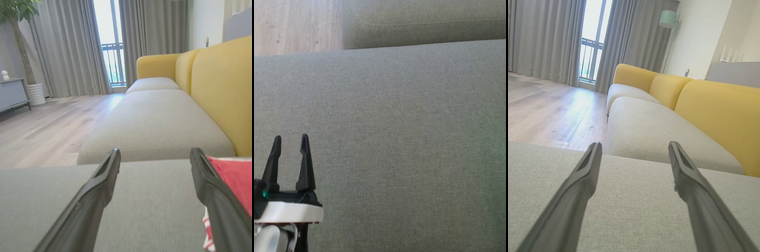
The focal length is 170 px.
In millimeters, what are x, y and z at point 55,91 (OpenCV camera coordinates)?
(-1468, -719, 4000)

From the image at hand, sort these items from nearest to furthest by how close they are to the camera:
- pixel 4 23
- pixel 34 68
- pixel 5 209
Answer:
pixel 5 209
pixel 4 23
pixel 34 68

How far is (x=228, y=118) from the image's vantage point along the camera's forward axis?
0.626 metres

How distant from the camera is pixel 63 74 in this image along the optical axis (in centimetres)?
387.0

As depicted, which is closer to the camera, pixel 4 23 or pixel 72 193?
pixel 72 193

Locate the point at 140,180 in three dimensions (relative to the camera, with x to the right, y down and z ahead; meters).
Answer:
(0.029, 0.111, 0.344)

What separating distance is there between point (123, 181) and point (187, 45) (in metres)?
3.577

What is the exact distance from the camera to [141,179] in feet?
1.137

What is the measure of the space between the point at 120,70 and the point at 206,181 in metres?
3.928

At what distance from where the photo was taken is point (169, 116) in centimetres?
76.5

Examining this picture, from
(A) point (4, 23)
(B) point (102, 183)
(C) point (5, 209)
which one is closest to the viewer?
(B) point (102, 183)

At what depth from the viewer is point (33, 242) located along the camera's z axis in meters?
0.240

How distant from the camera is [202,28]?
2.230 m

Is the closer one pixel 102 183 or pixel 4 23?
pixel 102 183

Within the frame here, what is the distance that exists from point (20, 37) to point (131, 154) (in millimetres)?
3405

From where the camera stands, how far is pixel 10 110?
305.7cm

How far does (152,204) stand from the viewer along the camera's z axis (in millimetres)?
274

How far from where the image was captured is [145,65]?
271.9cm

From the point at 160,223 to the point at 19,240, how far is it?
201 millimetres

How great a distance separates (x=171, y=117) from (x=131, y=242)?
1.951 ft

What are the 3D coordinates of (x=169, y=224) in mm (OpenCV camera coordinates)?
(62, 143, 232)

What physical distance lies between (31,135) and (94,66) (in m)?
2.279
